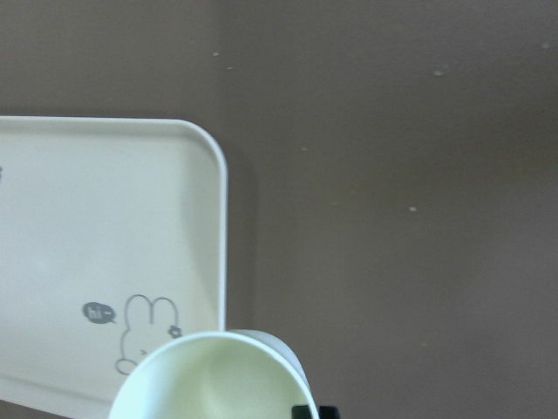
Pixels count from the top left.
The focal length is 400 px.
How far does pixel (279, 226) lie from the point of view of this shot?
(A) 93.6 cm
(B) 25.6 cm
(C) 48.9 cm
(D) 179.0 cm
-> (B)
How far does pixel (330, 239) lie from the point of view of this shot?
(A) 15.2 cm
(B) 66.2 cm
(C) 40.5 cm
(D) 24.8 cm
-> (D)
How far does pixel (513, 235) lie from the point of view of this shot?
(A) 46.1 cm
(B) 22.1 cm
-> (B)
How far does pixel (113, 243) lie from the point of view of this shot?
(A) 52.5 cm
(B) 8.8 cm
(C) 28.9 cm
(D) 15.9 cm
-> (C)
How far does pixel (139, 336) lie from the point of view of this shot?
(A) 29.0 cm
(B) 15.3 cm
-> (A)
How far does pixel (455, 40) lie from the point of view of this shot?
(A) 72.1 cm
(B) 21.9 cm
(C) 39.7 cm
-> (B)
